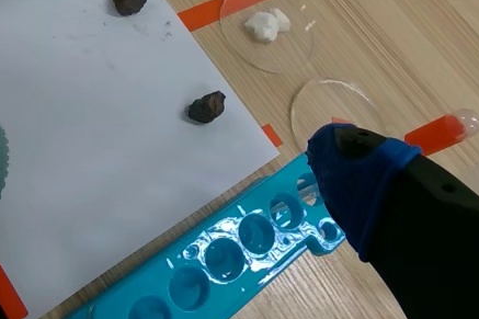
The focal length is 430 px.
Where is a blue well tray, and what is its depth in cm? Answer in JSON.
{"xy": [215, 272], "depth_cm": 25.6}
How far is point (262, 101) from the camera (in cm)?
34.6
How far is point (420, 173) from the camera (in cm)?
8.5
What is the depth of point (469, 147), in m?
0.404
